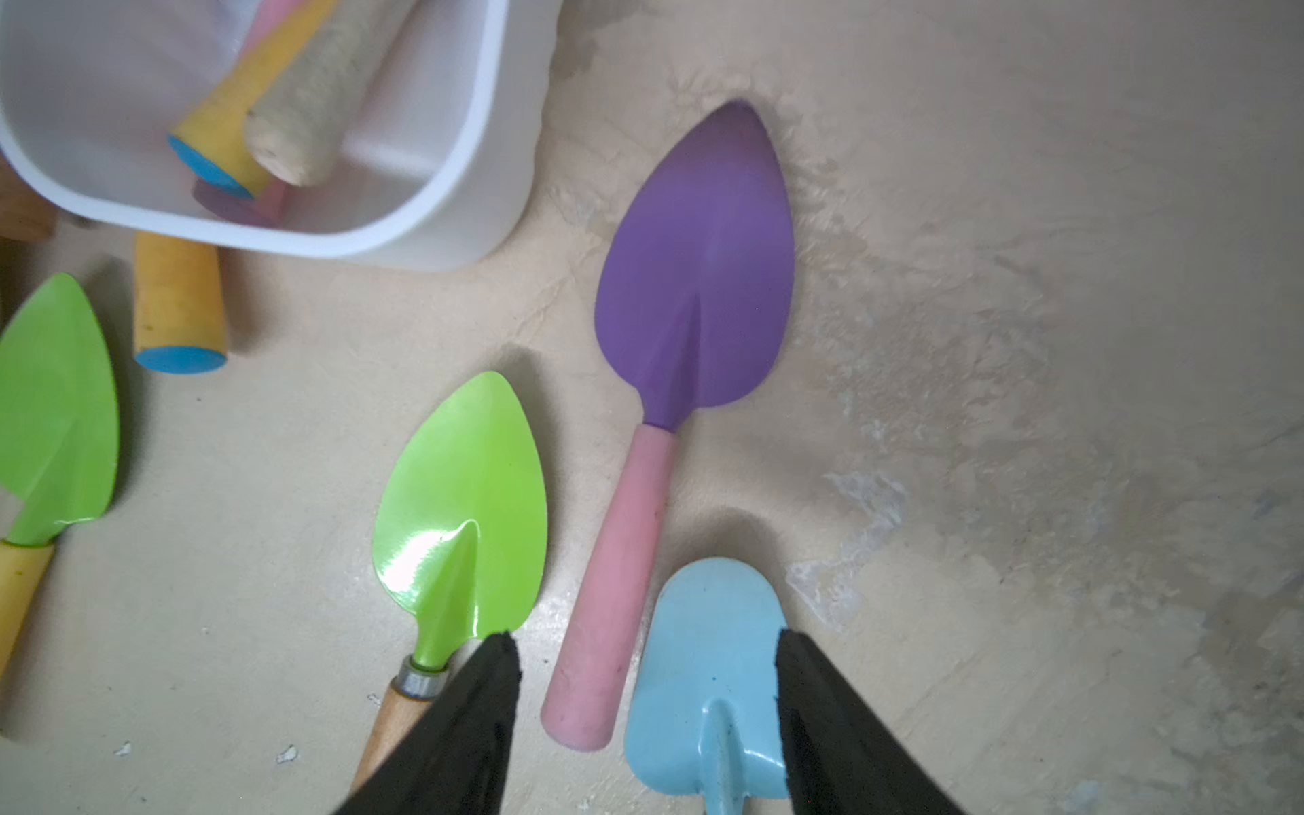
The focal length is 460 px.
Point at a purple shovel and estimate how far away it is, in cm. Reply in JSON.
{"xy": [695, 293], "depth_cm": 18.2}
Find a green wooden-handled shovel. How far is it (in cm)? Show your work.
Location: (459, 541)
Edge pixels: (377, 576), (538, 589)
Apparent span = sqrt((538 - 377)^2 + (589 - 576)^2) = 162 px
Physical span: about 6.9 cm
Depth = focal length * physical span / apparent span = 460 * 6.9 / 162 = 19.6 cm
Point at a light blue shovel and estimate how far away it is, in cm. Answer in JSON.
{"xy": [703, 745], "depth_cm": 18.3}
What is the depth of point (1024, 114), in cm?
17.6
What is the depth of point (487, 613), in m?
0.191
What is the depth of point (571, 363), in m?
0.192
